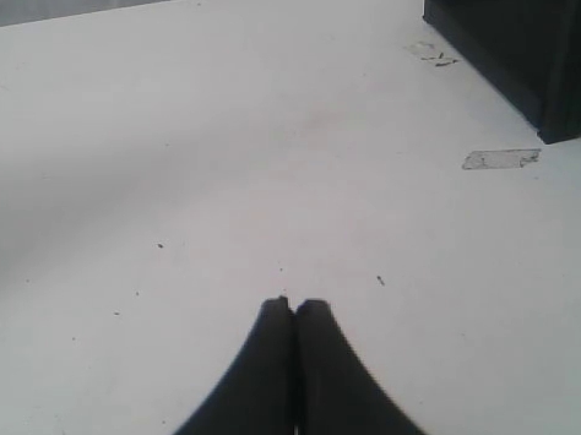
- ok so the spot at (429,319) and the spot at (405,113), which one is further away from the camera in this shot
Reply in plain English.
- It would be the spot at (405,113).
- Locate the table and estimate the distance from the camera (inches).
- (141,159), 19.1 inches
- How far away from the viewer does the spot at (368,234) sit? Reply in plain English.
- Somewhere near 15.5 inches.
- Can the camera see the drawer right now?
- No.
